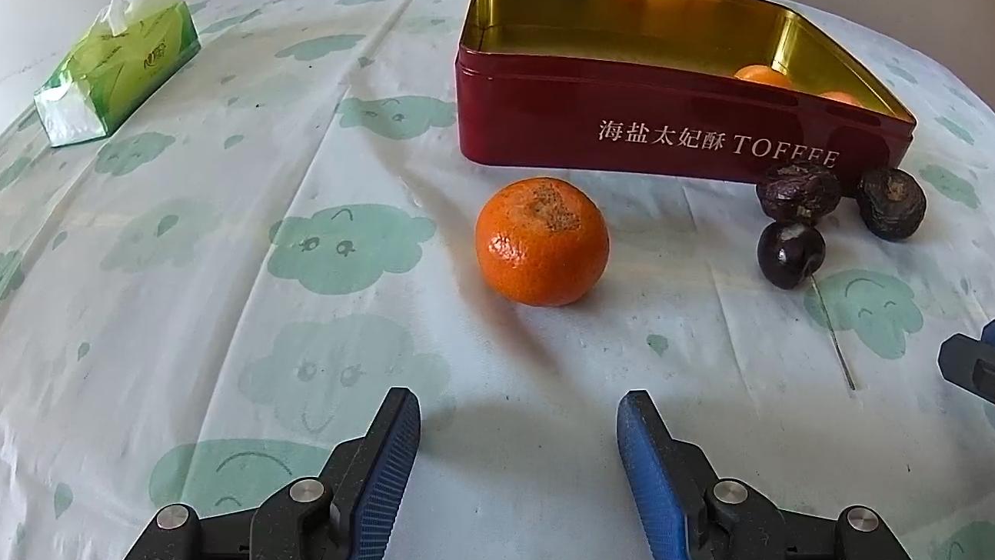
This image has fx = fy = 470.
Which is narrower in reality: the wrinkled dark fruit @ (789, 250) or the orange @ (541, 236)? wrinkled dark fruit
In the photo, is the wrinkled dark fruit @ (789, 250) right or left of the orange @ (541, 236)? right
